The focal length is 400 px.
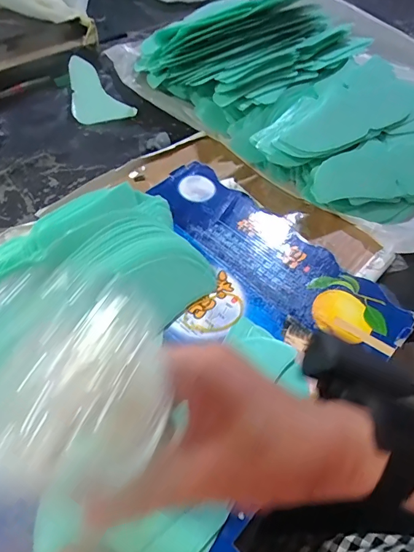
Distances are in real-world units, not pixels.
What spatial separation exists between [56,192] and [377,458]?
0.42 meters

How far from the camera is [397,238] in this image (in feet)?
1.45

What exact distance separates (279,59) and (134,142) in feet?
0.71

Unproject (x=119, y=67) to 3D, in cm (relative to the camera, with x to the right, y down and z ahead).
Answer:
(-13.1, -31.1, 60.3)

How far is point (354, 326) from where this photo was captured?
0.38 meters

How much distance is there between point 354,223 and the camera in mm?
460

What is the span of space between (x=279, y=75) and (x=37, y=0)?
0.46m

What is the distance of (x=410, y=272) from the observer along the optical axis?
0.44 meters

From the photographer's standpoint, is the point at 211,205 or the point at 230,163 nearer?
the point at 211,205

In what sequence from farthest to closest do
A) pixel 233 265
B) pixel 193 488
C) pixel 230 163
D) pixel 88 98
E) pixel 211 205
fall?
1. pixel 88 98
2. pixel 230 163
3. pixel 211 205
4. pixel 233 265
5. pixel 193 488

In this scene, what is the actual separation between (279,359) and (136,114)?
16.16 inches

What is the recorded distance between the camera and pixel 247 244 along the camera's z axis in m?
0.43

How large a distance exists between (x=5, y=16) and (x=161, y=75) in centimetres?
34.2

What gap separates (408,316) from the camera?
39.2cm

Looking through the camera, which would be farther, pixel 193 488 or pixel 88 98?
pixel 88 98

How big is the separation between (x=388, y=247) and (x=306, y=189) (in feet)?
0.37

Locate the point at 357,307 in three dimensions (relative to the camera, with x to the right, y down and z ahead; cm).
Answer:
(14.8, 3.0, 39.6)

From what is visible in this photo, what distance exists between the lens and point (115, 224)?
1.252 ft

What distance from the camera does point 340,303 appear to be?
397mm

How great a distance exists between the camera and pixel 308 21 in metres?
0.57

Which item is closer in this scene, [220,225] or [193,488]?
[193,488]

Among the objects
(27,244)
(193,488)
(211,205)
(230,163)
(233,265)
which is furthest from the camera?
(230,163)

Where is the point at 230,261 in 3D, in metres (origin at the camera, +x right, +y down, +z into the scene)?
(0.024, -0.015, 0.416)
